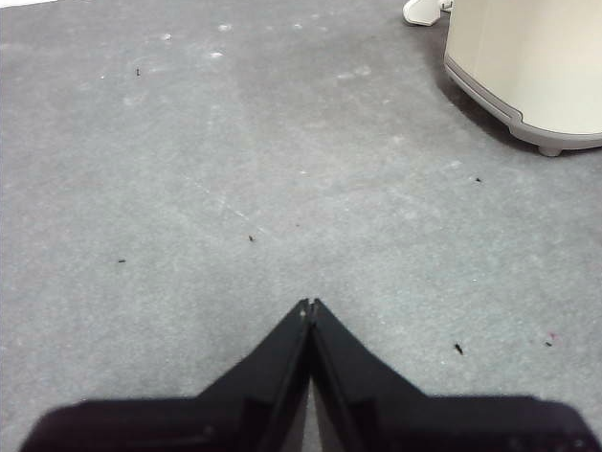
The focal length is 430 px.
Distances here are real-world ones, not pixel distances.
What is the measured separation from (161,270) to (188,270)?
0.015 metres

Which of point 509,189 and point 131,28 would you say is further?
point 131,28

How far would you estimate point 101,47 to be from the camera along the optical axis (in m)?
0.462

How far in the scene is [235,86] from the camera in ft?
1.257

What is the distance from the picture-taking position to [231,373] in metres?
0.088

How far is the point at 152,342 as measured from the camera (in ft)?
0.680

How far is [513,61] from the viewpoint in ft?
0.862

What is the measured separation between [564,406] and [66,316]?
0.225 meters

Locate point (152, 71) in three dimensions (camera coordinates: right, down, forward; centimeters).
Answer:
(-13.9, -14.5, 41.3)

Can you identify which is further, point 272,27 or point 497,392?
point 272,27

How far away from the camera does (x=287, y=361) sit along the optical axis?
0.092 m

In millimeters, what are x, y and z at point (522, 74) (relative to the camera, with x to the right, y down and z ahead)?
(133, -91, 259)

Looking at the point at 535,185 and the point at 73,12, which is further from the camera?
the point at 73,12

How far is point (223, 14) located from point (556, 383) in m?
0.493

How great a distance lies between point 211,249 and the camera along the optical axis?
0.247 metres

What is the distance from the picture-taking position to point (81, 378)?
0.646 feet

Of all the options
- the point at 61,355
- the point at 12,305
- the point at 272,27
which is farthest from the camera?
the point at 272,27

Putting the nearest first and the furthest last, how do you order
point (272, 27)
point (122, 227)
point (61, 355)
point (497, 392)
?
point (497, 392)
point (61, 355)
point (122, 227)
point (272, 27)

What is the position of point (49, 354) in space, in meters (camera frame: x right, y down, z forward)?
(-0.117, 0.060, 0.206)

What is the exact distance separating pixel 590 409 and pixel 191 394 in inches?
6.42

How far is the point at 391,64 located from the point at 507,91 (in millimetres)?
144

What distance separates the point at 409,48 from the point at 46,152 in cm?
32.6

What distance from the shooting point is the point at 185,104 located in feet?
1.202
